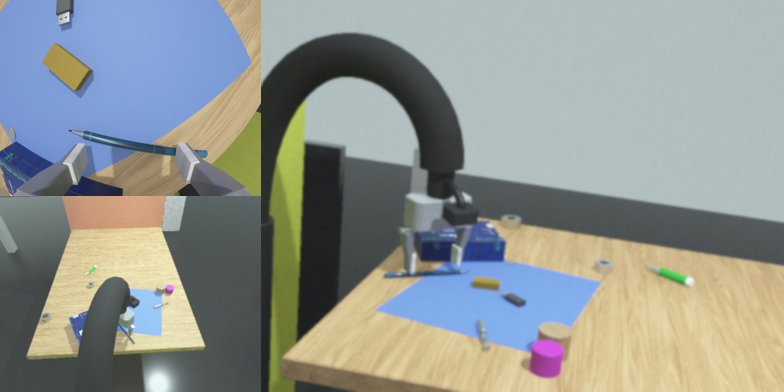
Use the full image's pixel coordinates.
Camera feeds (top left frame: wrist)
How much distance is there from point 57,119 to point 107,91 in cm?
6.0

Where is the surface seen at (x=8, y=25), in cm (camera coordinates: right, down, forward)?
(-16.2, -9.6, 10.1)

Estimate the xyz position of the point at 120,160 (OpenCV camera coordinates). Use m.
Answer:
(-0.010, 0.063, 0.124)

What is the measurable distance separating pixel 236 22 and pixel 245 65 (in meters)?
0.051

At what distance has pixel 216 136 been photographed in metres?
0.120

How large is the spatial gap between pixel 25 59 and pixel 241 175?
58.5cm

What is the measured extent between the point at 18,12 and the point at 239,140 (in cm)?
69.5

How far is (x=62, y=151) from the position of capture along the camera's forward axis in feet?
0.406

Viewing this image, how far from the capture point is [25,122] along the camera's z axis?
0.392 ft

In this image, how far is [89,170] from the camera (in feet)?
0.415

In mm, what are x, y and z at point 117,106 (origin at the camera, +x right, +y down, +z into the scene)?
(-12, 7, 115)

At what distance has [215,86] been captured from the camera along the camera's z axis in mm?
112

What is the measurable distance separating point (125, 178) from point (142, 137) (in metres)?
0.056

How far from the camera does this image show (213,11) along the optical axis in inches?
3.91

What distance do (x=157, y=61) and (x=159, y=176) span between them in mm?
122

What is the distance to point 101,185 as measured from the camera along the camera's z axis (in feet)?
0.407

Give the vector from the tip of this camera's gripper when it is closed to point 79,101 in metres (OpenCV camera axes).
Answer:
(-0.048, -0.047, 0.008)

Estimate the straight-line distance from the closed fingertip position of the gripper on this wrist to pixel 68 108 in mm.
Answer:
72

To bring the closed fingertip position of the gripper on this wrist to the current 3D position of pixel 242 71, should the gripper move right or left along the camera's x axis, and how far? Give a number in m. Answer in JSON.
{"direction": "right", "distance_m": 0.124}

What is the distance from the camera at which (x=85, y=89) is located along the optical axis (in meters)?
0.113

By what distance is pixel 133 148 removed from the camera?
11.3cm
